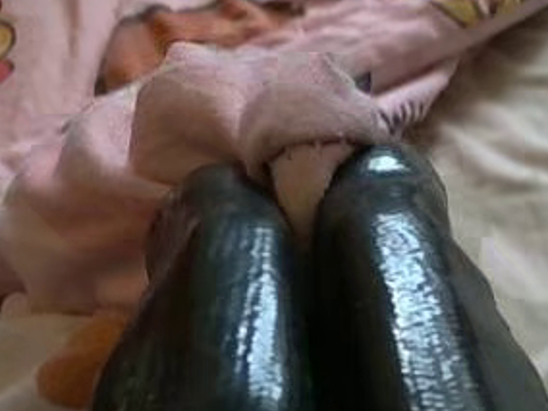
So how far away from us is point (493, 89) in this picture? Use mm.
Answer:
469
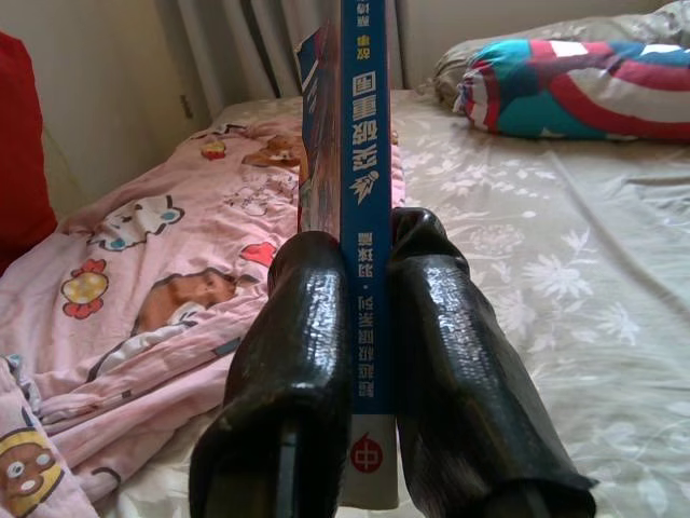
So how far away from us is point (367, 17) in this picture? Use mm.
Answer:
93
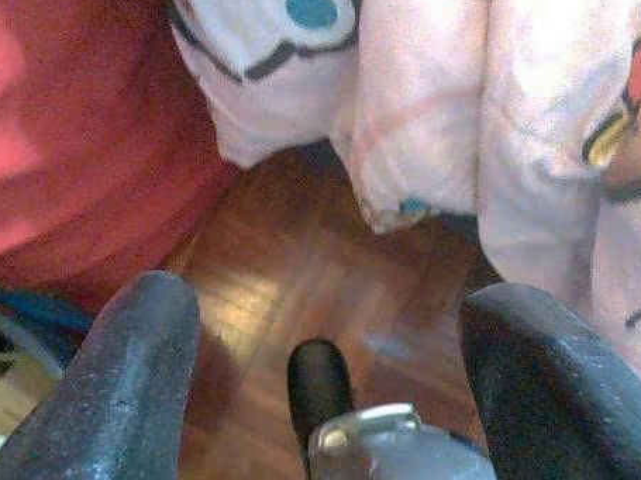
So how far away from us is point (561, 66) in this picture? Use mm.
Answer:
256
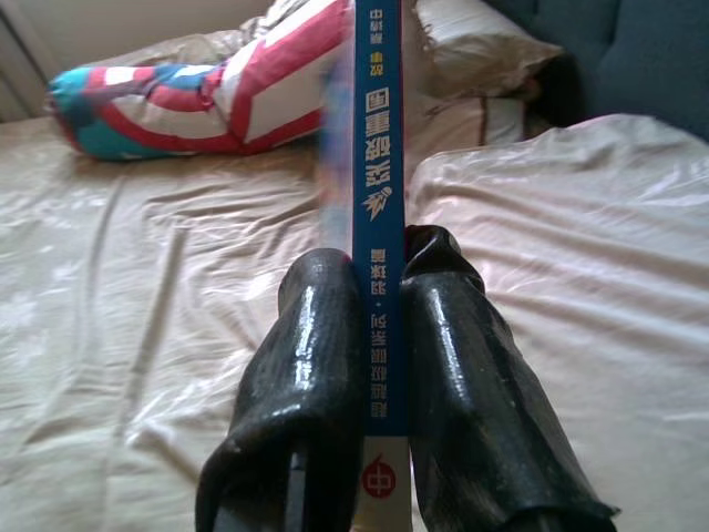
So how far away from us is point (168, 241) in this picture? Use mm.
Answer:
798
